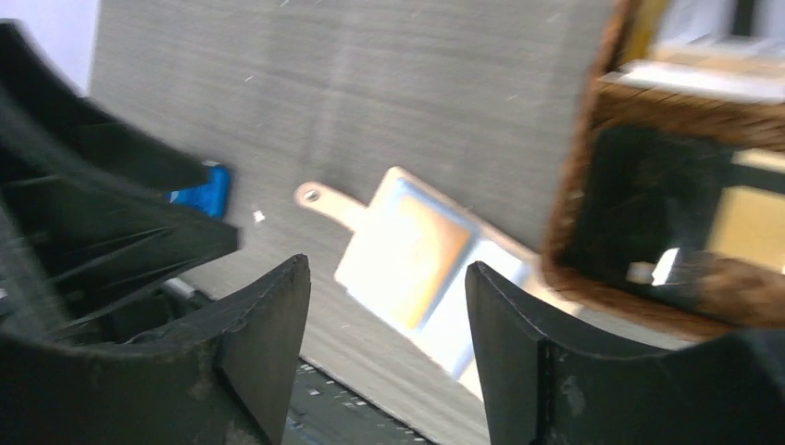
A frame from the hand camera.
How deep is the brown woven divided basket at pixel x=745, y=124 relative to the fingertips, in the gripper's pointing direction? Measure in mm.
Looks like 57 millimetres.
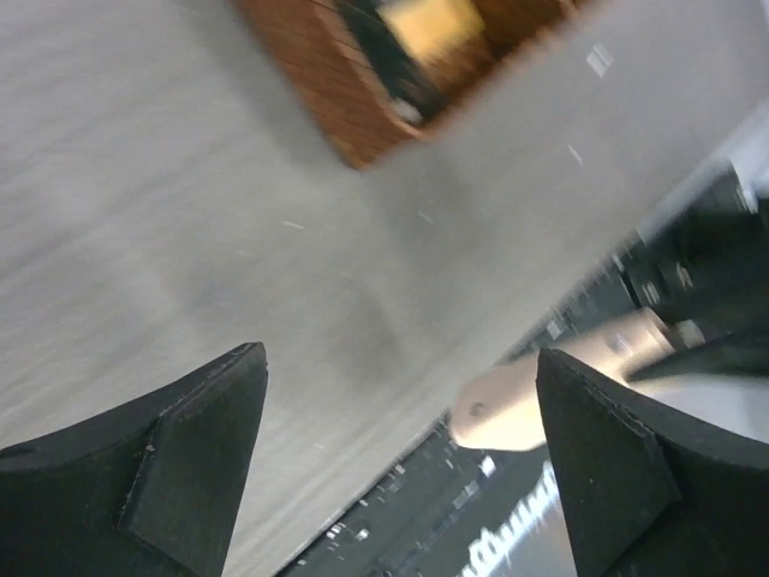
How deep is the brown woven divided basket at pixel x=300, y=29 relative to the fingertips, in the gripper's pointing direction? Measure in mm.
Looks like 186 millimetres.
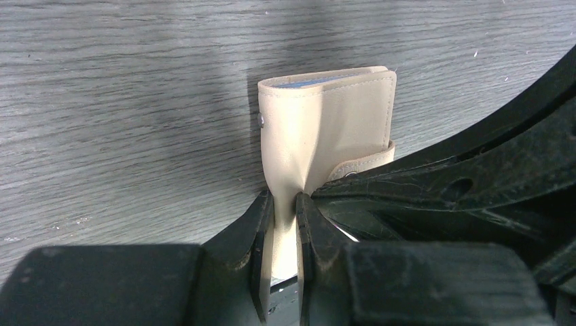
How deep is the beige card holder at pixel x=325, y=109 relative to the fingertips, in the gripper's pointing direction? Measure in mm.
Looks like 16 millimetres.
